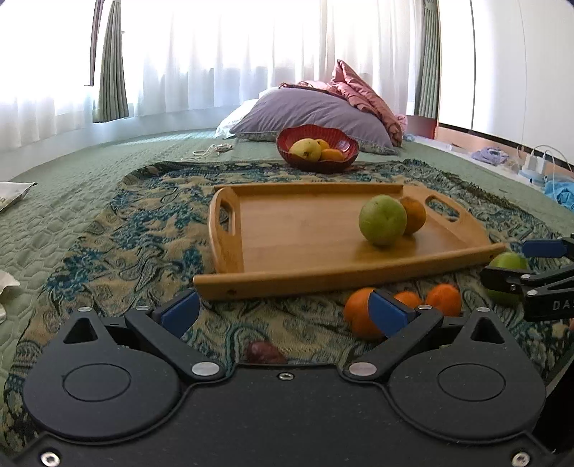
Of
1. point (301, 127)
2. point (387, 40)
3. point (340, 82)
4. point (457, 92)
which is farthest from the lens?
point (387, 40)

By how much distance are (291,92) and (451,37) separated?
1.279m

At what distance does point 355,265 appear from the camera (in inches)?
9.20

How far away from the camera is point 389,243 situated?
29.0 centimetres

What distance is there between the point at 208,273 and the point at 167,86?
5.522 ft

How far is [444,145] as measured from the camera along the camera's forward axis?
4.517ft

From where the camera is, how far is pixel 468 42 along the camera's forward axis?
1052 millimetres

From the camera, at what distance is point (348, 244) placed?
1.005 ft

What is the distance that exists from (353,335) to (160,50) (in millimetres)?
1867

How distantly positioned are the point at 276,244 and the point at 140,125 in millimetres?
1728

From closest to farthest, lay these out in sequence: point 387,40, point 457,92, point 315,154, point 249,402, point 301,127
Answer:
point 249,402 < point 315,154 < point 301,127 < point 457,92 < point 387,40

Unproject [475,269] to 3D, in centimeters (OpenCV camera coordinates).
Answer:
(23.3, 5.3, 26.7)

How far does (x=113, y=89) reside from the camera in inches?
48.37

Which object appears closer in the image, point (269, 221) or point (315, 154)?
point (269, 221)

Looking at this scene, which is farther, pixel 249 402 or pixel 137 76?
pixel 137 76

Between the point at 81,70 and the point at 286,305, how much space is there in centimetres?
176.8

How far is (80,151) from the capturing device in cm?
118.2

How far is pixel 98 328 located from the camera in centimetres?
6.7

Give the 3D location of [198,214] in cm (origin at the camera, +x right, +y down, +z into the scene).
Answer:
(-12.6, -1.8, 37.0)

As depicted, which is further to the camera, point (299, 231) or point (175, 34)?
point (175, 34)

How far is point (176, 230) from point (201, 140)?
0.943 m

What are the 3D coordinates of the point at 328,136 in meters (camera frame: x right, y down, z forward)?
(0.124, -0.262, 0.742)

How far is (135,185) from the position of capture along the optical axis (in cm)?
51.3
